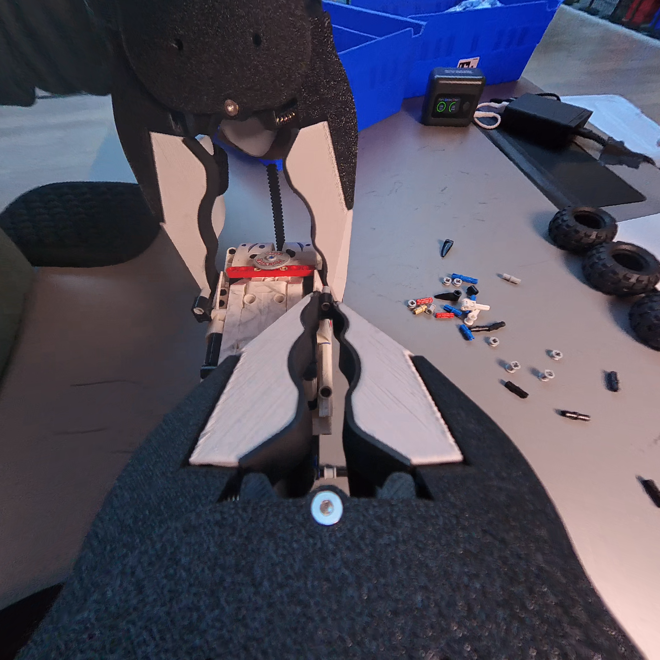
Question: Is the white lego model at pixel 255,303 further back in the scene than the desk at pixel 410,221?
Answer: No

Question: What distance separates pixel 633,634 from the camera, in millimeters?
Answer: 144 millimeters

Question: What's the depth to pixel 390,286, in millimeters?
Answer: 268 millimeters

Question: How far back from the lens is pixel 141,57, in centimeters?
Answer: 10.9 centimeters

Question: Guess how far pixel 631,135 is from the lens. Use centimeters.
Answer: 89.1 centimeters

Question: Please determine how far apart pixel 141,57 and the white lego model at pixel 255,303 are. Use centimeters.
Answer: 10.9 centimeters

